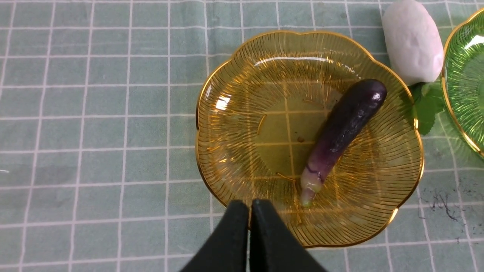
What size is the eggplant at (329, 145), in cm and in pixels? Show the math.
True span ≈ 14.7 cm
Opposite edges: (301, 186), (376, 80)
Span in the image = √((376 - 301)² + (186 - 80)²) = 130 px
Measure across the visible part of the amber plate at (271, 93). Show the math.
True span ≈ 24.8 cm
Opposite edges: (206, 80), (415, 188)
Span in the image = √((415 - 206)² + (188 - 80)²) = 235 px
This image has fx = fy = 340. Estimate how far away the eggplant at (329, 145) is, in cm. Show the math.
Distance = focal length × true span / span in the image = 340 × 14.7 / 130 = 38.4 cm
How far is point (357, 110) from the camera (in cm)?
37.8
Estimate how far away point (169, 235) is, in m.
0.361
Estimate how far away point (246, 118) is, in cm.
40.8
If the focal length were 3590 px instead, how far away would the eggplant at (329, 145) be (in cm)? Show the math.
Distance = focal length × true span / span in the image = 3590 × 14.7 / 130 = 405.9 cm
